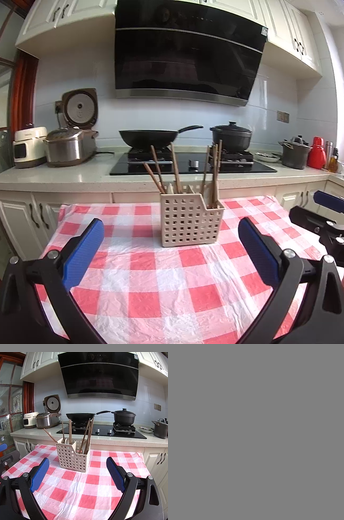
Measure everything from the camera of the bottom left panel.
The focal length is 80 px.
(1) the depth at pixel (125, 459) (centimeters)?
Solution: 45.7 centimeters
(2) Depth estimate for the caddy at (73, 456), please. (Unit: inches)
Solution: 13.8 inches
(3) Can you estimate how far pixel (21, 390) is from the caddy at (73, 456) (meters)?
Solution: 1.568 meters
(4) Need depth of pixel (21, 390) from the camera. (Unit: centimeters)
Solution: 95.2 centimeters
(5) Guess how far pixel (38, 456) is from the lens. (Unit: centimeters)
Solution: 49.0 centimeters
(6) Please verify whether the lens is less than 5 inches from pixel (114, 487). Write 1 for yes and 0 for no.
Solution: 0
